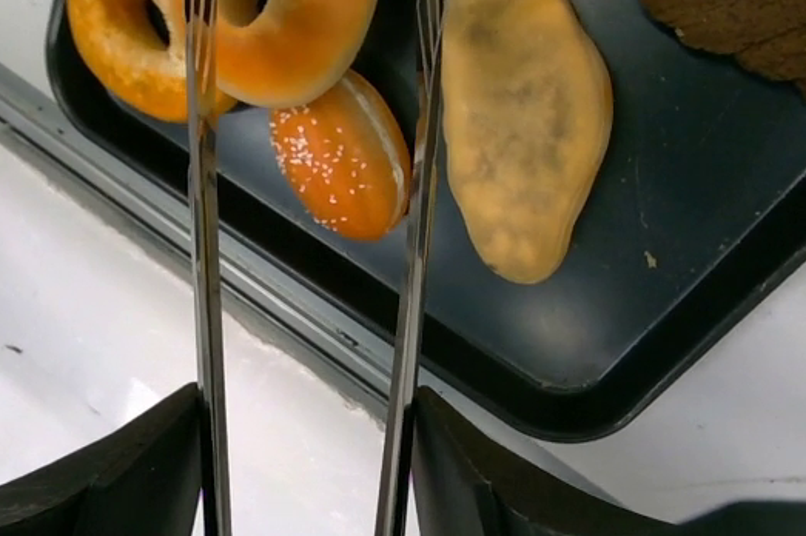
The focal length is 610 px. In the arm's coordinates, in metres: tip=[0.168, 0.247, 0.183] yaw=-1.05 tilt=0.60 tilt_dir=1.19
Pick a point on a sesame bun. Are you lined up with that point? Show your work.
Sesame bun: at (344, 156)
Where the gripper would land if lowered straight down: (457, 230)
Gap right in the picture ≈ -0.039 m
Gap up in the picture ≈ 0.039 m
Picture right, in the arm's axes = (cos(yaw), sin(yaw)) = (cos(-1.05), sin(-1.05)) = (0.498, -0.867)
Picture up, in the arm's axes = (-sin(yaw), cos(yaw)) = (0.867, 0.498)
Move = gap right · picture right + gap up · picture up = -0.039 · (0.498, -0.867) + 0.039 · (0.867, 0.498) = (0.014, 0.053) m
Goal = tip + move = (0.168, 0.247) + (0.014, 0.053) = (0.182, 0.300) m
Distance to move = √(0.014² + 0.053²) = 0.055 m
Lined up (within 0.02 m)? 0.055 ≥ 0.02, so no
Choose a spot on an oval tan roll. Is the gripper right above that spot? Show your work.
Oval tan roll: at (526, 108)
Where the gripper would land if lowered straight down: (457, 230)
Gap right in the picture ≈ 0.030 m
Gap up in the picture ≈ 0.059 m
Picture right, in the arm's axes = (cos(yaw), sin(yaw)) = (cos(-1.05), sin(-1.05)) = (0.498, -0.867)
Picture up, in the arm's axes = (-sin(yaw), cos(yaw)) = (0.867, 0.498)
Move = gap right · picture right + gap up · picture up = 0.030 · (0.498, -0.867) + 0.059 · (0.867, 0.498) = (0.066, 0.003) m
Goal = tip + move = (0.168, 0.247) + (0.066, 0.003) = (0.234, 0.250) m
Distance to move = √(0.066² + 0.003²) = 0.066 m
Lined up (within 0.02 m)? 0.066 ≥ 0.02, so no
